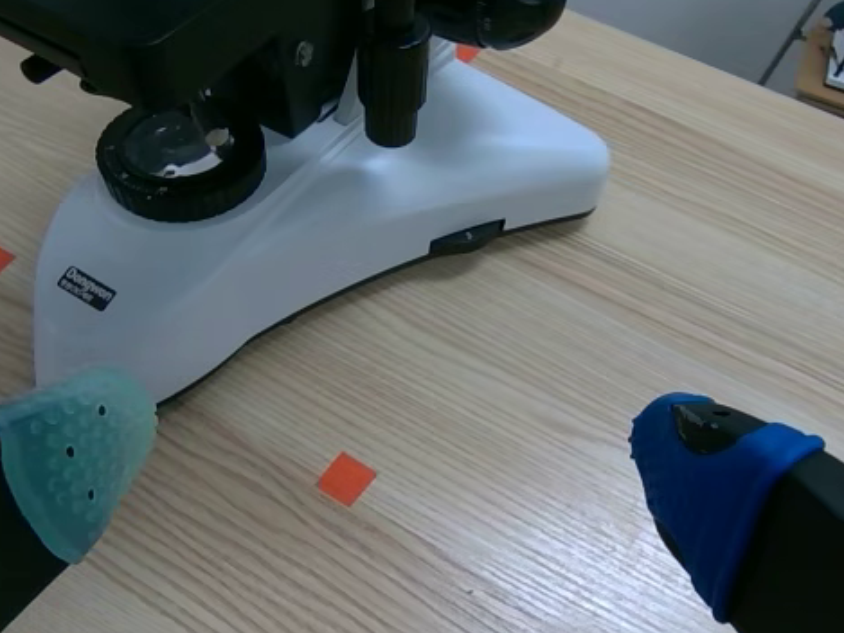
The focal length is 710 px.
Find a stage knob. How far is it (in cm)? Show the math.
Location: (395, 67)
Opposite edges: (358, 57), (428, 62)
Size in the image = √((428 − 358)² + (62 − 57)²) = 70 px
Physical size ≈ 2.6 cm
Distance from the camera = focal length × physical size / size in the image = 710 × 2.6 / 70 = 26.4 cm
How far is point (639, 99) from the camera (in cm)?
45.3
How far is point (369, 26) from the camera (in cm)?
25.2
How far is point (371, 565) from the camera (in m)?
0.285
